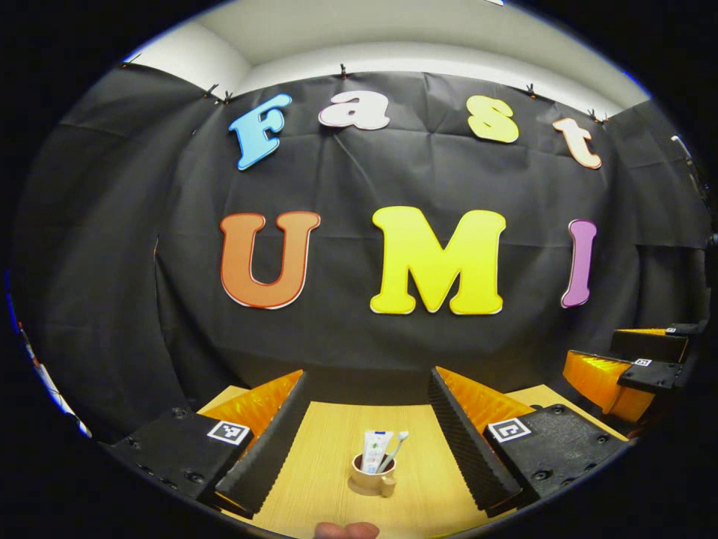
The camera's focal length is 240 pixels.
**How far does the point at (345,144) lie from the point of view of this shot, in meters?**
0.608m.

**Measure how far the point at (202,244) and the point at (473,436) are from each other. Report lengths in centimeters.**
74.8cm.

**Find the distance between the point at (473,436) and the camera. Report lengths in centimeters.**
6.2cm.

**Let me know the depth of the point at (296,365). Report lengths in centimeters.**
55.0cm.

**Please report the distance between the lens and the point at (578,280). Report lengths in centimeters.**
46.1cm.

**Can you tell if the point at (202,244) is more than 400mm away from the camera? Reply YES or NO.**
YES.

